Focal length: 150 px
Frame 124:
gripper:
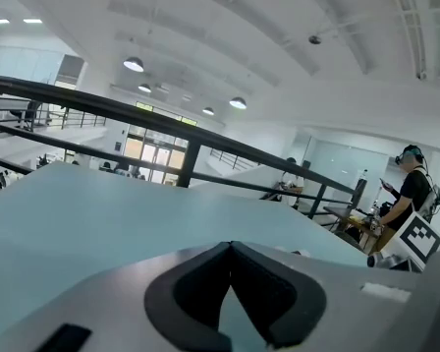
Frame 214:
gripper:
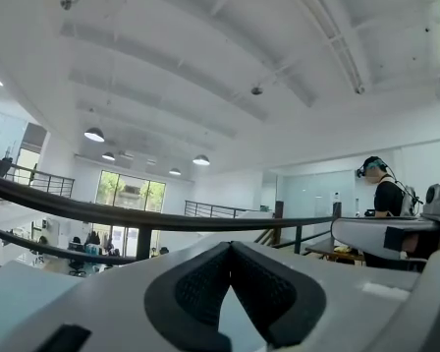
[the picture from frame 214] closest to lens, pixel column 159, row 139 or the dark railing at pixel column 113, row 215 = the dark railing at pixel column 113, row 215
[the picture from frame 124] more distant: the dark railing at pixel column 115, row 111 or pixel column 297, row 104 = pixel column 297, row 104
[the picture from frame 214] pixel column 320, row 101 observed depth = 2.84 m
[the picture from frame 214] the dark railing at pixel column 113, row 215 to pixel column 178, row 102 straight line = 4.13 m
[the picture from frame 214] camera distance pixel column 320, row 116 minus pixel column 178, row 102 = -1.00 m
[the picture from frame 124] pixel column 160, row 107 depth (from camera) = 6.31 m
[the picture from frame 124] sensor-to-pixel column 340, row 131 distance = 2.63 m
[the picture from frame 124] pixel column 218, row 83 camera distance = 5.13 m
